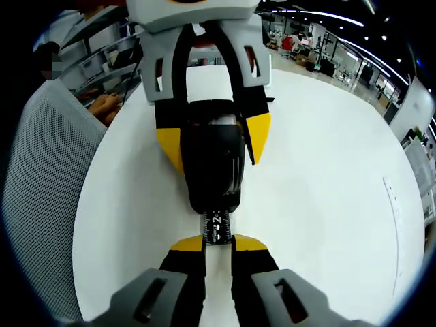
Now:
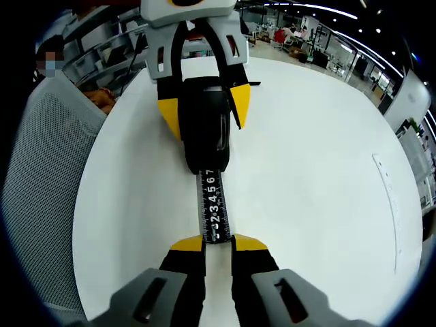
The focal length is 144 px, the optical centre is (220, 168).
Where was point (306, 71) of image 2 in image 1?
[314, 82]
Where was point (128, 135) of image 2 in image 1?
[127, 154]
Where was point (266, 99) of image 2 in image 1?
[277, 117]
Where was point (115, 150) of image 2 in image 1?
[113, 170]
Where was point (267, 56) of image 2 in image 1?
[275, 64]
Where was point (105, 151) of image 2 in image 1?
[103, 170]
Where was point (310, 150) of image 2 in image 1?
[323, 178]
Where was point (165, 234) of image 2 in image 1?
hidden
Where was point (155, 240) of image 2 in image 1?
hidden
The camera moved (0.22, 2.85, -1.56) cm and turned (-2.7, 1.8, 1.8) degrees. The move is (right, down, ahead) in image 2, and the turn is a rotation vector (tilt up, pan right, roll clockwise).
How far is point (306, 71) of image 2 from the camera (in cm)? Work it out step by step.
Match in image 1: (314, 82)
Lens distortion: too large to triangulate
Depth ≈ 38.4 cm
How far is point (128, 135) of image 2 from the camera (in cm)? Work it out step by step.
Match in image 1: (127, 154)
Lens distortion: too large to triangulate
Depth ≈ 19.0 cm
